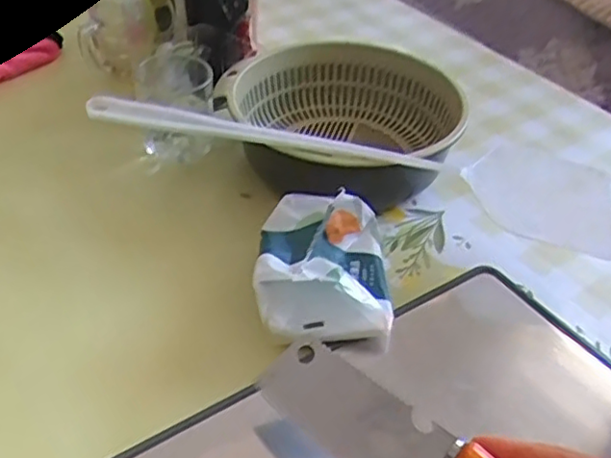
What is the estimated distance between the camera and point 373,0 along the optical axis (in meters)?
1.005

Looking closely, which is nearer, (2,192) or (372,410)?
(372,410)

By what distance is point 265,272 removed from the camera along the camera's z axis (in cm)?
45.2

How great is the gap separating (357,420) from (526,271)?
257 mm

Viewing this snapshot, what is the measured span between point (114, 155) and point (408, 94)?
312 mm

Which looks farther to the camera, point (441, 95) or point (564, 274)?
point (441, 95)

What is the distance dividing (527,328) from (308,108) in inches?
13.86

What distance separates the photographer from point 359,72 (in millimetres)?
728

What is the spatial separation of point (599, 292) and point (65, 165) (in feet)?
1.662

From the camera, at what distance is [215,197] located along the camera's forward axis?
2.053ft

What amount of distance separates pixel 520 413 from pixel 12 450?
0.326 m

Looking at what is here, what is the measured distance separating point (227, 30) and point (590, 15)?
2.504 ft

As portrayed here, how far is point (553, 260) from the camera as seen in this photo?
0.558 meters

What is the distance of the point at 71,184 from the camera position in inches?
24.60

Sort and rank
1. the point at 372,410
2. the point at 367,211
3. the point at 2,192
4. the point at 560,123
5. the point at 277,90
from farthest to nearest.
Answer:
the point at 560,123 > the point at 277,90 > the point at 2,192 > the point at 367,211 > the point at 372,410

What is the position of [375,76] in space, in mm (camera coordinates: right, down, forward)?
(77, -167, 715)

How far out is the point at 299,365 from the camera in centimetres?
40.9

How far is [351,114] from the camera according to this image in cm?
75.1

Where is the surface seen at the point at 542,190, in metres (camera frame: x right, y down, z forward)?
(0.197, -0.032, 0.545)

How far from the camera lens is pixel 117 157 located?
0.663 meters

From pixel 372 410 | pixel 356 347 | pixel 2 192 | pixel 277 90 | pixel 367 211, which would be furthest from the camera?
pixel 277 90

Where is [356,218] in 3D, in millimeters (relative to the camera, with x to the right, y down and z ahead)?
(41, -8, 529)
